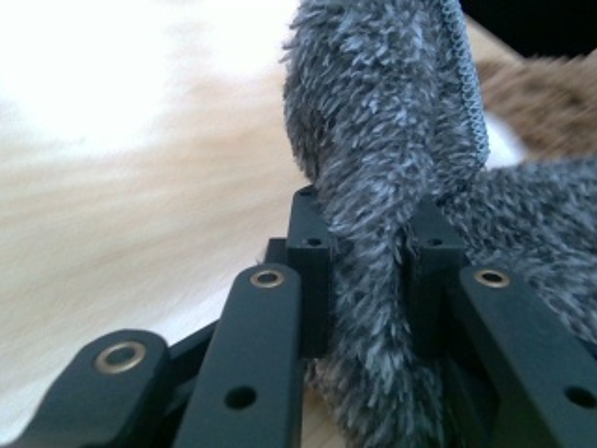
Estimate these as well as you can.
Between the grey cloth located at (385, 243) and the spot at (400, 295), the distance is 1.2 cm.
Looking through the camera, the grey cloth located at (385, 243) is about 8.8 cm away.
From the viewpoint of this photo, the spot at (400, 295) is 8.7 cm away.
